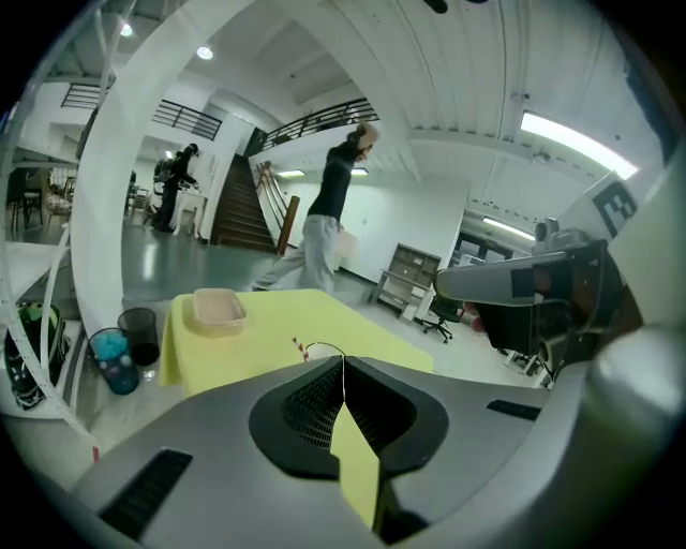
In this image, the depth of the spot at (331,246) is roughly 119 centimeters.
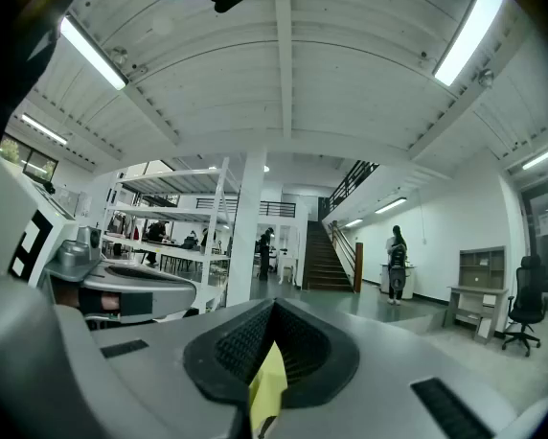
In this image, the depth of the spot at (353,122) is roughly 165 centimeters.
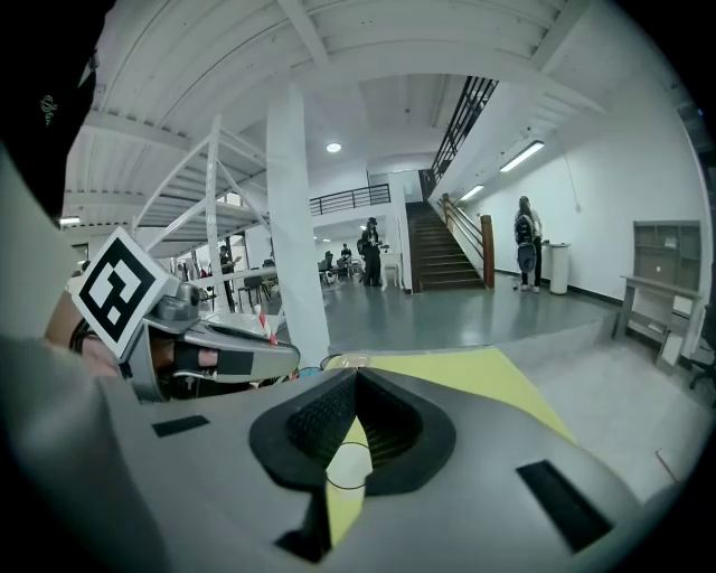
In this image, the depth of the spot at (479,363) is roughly 45 centimeters.
